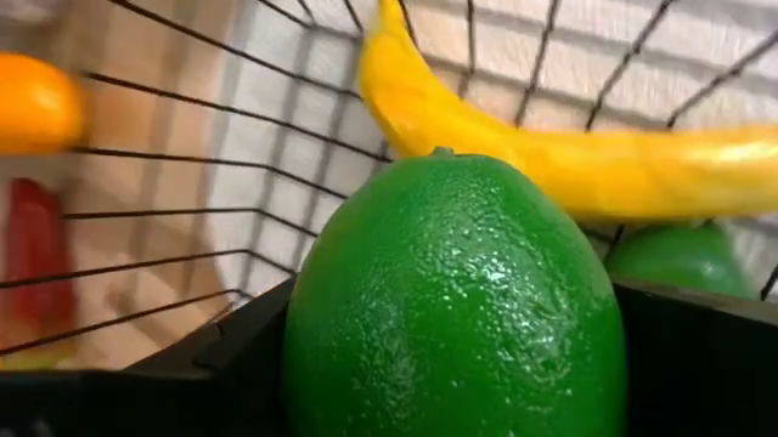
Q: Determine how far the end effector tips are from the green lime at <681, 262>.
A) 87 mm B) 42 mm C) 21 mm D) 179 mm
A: A) 87 mm
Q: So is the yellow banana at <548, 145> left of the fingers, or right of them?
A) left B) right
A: B) right
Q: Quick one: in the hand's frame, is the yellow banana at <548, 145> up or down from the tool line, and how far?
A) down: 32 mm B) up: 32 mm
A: B) up: 32 mm
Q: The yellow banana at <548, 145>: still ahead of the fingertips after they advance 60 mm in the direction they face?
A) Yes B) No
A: B) No
